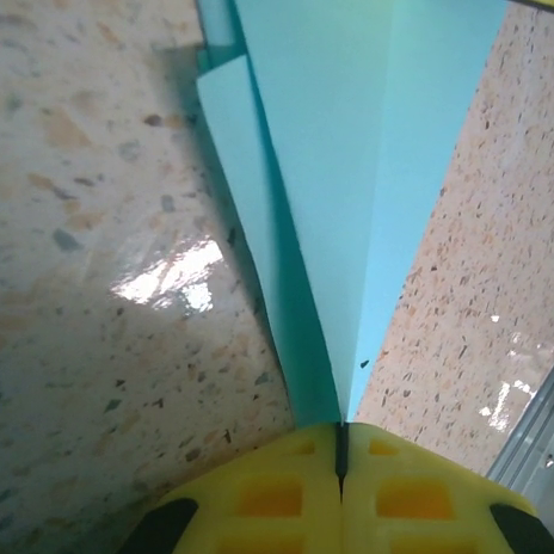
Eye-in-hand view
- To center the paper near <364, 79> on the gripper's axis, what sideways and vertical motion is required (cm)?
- right 0.3cm / up 6.8cm
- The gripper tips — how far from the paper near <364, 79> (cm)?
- 6.9cm
